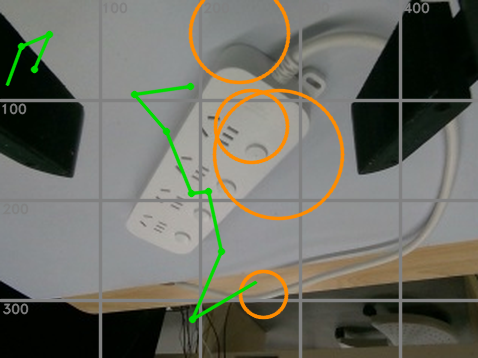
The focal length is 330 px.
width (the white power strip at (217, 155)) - 0.07m
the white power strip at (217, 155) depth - 0.22m
